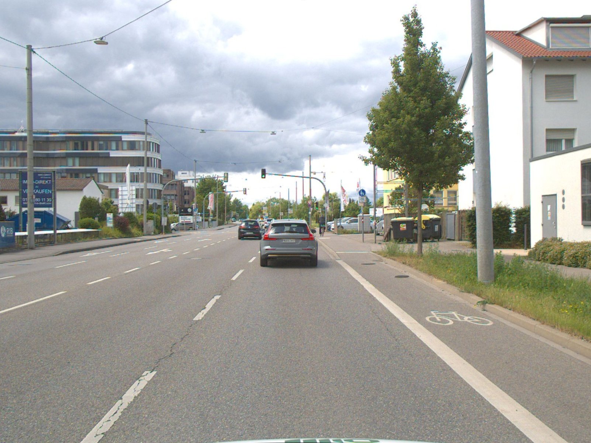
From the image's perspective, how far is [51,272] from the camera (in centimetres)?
1722

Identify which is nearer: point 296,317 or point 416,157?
point 296,317

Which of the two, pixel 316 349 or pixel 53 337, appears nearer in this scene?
pixel 316 349

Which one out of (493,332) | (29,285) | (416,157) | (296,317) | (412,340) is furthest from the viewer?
(416,157)

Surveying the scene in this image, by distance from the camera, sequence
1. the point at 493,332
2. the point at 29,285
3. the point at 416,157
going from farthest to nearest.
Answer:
the point at 416,157
the point at 29,285
the point at 493,332

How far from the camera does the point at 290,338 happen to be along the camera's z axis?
7.44 m

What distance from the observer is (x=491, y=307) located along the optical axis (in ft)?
33.5

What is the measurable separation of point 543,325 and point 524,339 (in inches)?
25.7

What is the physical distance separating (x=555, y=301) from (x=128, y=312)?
22.3 feet

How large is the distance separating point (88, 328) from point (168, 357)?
2.19 meters

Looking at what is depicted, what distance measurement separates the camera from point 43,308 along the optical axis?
9718 mm

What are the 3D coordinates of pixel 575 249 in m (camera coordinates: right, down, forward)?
(8.46, 0.81, 17.95)

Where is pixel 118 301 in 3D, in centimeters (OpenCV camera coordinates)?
(-317, 135, 1066)

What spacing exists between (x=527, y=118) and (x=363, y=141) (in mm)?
12764

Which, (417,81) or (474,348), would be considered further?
(417,81)

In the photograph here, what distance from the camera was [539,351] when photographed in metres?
6.90

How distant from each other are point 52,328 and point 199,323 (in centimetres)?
194

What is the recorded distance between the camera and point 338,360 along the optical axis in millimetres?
6307

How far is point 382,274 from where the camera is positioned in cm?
1614

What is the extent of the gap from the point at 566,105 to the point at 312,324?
27.6 meters

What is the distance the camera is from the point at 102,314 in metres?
9.16

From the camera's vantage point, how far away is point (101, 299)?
10999mm

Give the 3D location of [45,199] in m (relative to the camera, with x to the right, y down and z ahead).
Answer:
(-14.81, -1.24, 35.53)
